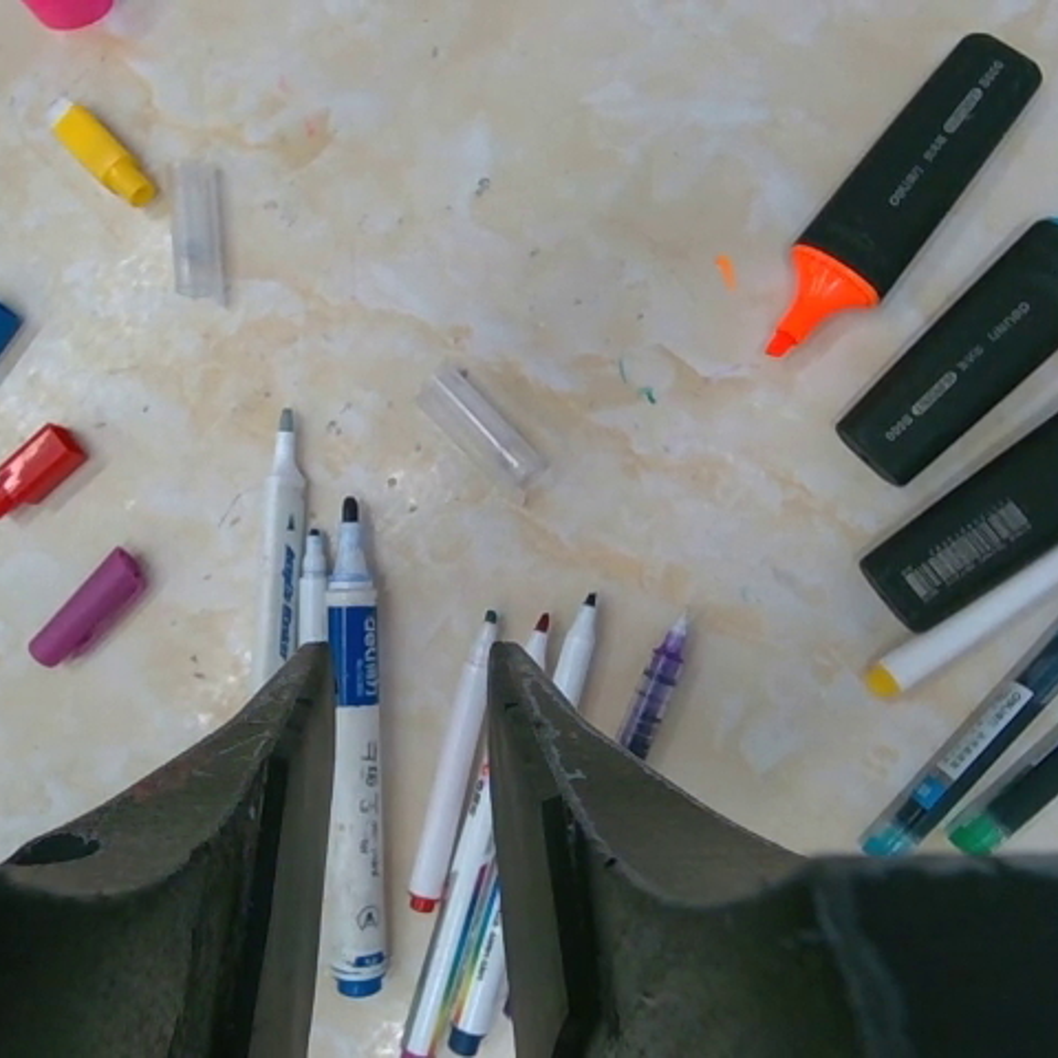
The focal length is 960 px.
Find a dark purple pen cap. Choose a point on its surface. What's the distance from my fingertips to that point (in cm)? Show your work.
Where the fingertips would meet: pixel (411, 667), depth ≈ 14.9 cm
Dark purple pen cap: pixel (109, 594), depth ≈ 28.4 cm
Ahead = object depth − fingertip depth = 28.4 − 14.9 = 13.5 cm
Right of the fingertips ≈ -9.4 cm
Down from the fingertips ≈ -0.3 cm
Straight-line distance = √(ahead² + right² + down²) = √(13.5² + (-9.4)² + (-0.3)²) = 16.5 cm
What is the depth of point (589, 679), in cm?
26.9
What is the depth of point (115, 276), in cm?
29.8
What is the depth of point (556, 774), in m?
0.093
